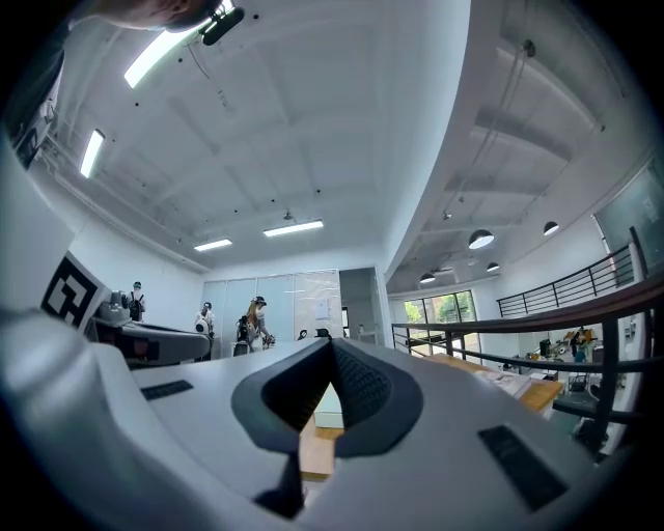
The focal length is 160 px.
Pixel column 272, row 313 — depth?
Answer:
11ft
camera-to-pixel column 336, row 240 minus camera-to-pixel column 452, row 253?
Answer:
-3ft
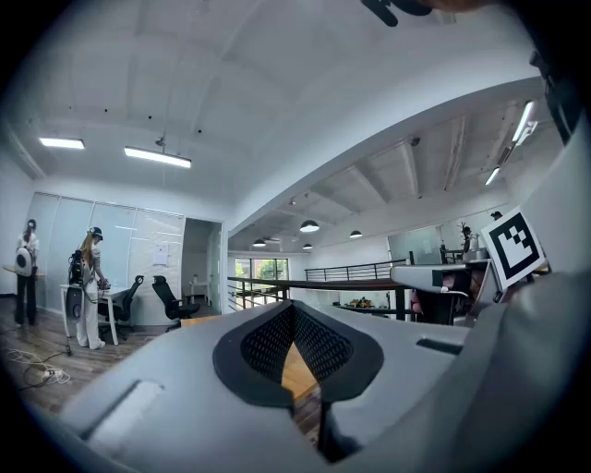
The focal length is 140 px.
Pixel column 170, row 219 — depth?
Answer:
8ft
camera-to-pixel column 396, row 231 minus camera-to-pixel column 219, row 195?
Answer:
6ft
